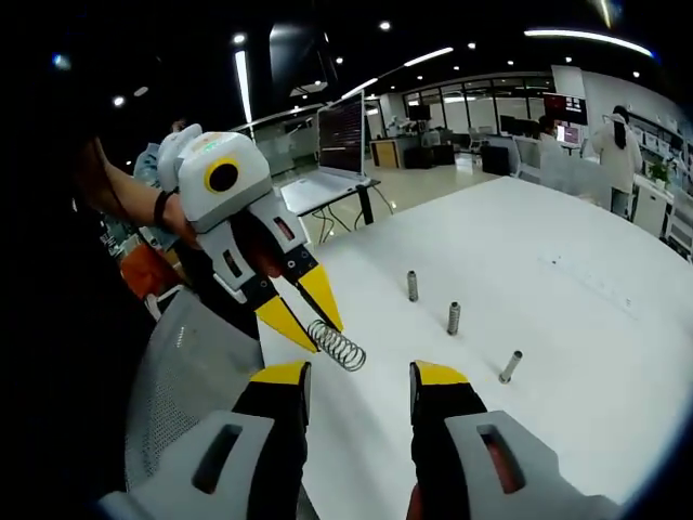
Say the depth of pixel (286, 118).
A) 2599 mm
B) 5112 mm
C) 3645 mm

B)

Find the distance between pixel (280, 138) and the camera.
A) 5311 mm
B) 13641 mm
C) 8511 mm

A)

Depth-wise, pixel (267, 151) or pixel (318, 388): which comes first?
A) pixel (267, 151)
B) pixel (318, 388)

B)

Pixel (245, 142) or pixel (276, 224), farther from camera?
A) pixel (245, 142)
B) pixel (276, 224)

B)

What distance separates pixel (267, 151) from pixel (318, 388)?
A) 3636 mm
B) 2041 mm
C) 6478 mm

C)

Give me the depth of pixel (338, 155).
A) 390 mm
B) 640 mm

B)

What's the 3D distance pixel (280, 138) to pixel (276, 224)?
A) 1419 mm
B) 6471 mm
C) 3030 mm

B)

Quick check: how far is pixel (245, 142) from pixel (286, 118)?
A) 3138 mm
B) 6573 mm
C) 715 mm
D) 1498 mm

B)

